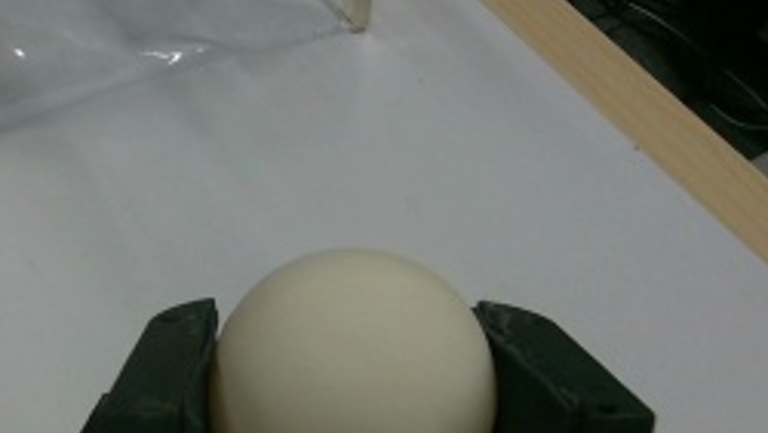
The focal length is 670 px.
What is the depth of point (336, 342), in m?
0.08
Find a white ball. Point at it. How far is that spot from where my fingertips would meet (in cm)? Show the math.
Where the fingertips would meet: at (343, 354), depth: about 11.2 cm
White ball: at (351, 373), depth: about 8.1 cm
Forward = object depth - fingertip depth = 8.1 - 11.2 = -3.1 cm
Right of the fingertips: about -0.1 cm
Down from the fingertips: about 0.0 cm
Straight-line distance = sqrt(forward^2 + right^2 + down^2) = sqrt((-3.1)^2 + (-0.1)^2 + 0.0^2) = 3.1 cm
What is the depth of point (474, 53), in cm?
36.3
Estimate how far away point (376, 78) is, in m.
0.34
